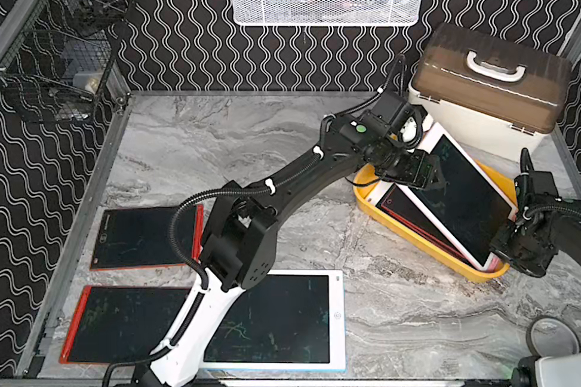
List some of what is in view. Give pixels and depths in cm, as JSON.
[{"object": "blue white writing tablet", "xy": [297, 321], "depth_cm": 85.5}, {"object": "adhesive tape roll", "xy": [547, 335], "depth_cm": 83.5}]
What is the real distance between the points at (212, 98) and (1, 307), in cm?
65.0
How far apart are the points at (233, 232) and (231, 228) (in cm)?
0.7
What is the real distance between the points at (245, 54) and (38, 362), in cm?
79.9
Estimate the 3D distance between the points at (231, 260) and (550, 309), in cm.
65.8
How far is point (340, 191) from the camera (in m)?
1.03
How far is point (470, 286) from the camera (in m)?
0.89
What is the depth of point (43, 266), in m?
0.93
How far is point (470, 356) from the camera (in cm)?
81.7
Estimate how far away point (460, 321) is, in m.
0.85
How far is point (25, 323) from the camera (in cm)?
86.2
